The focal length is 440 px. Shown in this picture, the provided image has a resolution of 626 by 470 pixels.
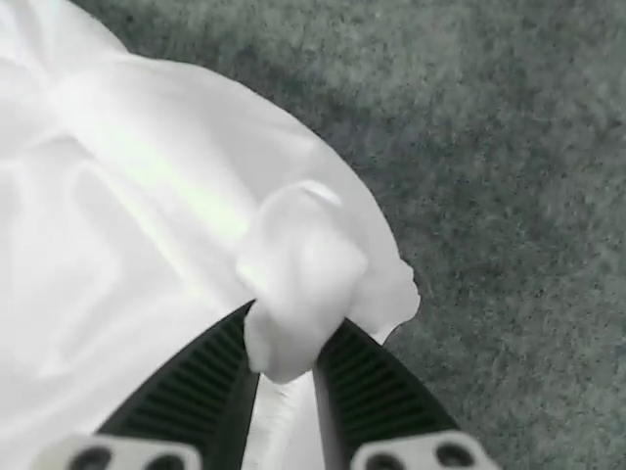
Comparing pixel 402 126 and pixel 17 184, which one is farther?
pixel 402 126

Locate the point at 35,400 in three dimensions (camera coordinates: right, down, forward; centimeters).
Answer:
(-9.8, 5.6, 15.1)

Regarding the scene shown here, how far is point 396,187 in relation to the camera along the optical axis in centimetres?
17.1

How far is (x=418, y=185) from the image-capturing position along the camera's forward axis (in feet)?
0.56

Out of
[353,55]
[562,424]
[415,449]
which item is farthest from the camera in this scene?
[562,424]

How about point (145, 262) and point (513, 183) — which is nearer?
point (145, 262)

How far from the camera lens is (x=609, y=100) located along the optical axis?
17.7cm

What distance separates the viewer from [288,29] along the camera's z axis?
0.16 metres

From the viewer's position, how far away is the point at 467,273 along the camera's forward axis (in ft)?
0.59

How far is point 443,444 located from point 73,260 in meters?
0.13

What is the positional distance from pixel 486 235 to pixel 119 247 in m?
0.14

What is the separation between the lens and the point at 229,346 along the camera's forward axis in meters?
0.11

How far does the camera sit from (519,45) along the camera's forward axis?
0.556ft

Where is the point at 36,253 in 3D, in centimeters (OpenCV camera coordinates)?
(-9.4, 0.6, 14.6)

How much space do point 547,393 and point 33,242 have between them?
0.679 ft

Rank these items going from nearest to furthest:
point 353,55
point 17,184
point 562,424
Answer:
point 17,184, point 353,55, point 562,424

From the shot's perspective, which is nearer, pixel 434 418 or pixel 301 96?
pixel 434 418

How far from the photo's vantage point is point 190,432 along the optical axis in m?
0.08

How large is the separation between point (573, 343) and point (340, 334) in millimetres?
127

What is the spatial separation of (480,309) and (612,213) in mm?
68

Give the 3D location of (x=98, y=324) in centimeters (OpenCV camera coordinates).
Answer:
(-7.6, 3.0, 15.0)

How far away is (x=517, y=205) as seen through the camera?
0.582 ft

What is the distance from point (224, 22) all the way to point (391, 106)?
6.7cm
